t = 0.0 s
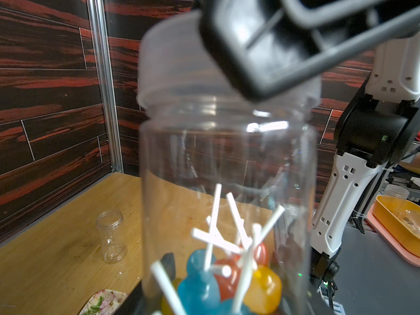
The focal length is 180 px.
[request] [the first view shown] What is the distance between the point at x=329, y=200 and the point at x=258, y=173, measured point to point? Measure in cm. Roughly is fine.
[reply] 29
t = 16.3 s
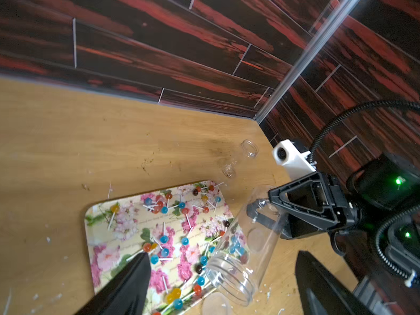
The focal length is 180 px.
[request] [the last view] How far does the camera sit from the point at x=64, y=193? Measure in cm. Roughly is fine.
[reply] 33
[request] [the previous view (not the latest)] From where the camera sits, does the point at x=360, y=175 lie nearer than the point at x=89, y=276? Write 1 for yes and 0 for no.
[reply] 1
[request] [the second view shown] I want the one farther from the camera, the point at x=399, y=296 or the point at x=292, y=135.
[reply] point at x=292, y=135
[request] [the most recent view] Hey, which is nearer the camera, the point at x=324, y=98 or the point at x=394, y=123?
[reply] point at x=394, y=123
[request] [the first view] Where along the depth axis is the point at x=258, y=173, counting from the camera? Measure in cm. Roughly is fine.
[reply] 11
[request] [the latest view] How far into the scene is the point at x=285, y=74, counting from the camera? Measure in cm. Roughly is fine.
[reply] 77
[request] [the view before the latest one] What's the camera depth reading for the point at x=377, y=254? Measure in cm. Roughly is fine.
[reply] 52
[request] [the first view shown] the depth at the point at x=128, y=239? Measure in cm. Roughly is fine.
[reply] 51
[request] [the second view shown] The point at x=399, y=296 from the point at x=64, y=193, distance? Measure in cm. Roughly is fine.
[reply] 91
